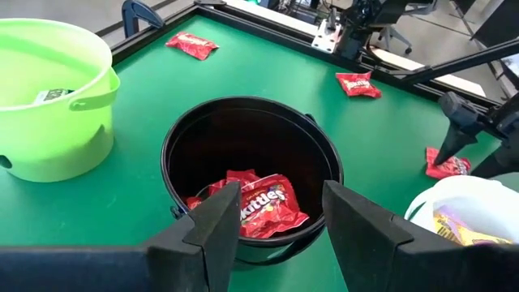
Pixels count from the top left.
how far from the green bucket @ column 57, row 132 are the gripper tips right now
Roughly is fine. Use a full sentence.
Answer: Right now, the green bucket @ column 57, row 132 is 23 cm from the gripper tips.
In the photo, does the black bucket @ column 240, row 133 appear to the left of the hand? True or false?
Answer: True.
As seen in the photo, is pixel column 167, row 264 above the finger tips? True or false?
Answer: False.
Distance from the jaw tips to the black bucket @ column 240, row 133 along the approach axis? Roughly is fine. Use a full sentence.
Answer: Looking down the gripper's axis, the fingertips are behind the black bucket @ column 240, row 133 by 17 cm.
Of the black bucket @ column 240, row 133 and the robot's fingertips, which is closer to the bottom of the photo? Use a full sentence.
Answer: The robot's fingertips are closer to the bottom edge than the black bucket @ column 240, row 133.
